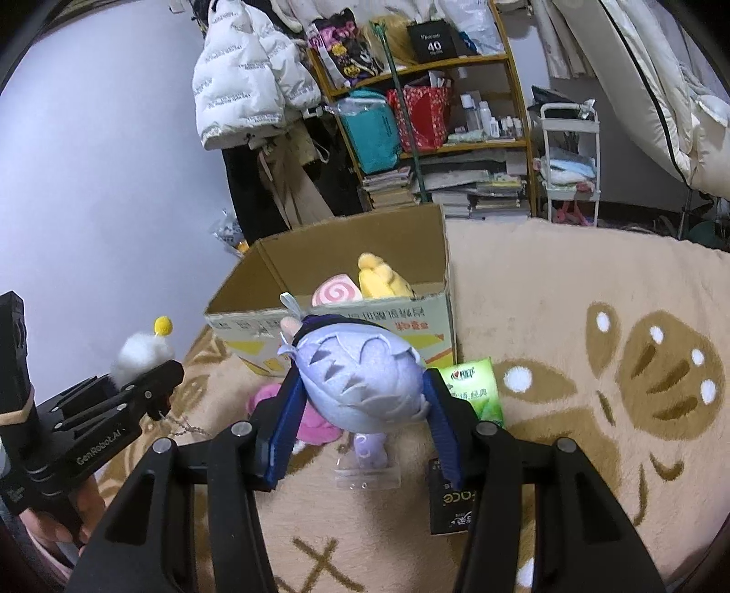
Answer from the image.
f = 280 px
Note to self: check how much farther the spot at column 319, row 482 is from the camera than the purple plush doll at column 361, row 383.
Answer:
~12.2 cm.
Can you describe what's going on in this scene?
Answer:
A black gripper with blue-tipped fingers is holding a soft plush toy above a fuzzy blanket with paw-like patterns. An open cardboard box with more soft items inside sits just behind it. In the background there are hanging clothes and a cluttered shelf unit.
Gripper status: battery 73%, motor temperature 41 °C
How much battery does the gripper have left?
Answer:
The gripper's battery is at 73%.
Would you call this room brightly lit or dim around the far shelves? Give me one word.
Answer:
Dim
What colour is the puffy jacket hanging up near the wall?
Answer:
The puffy jacket is white.
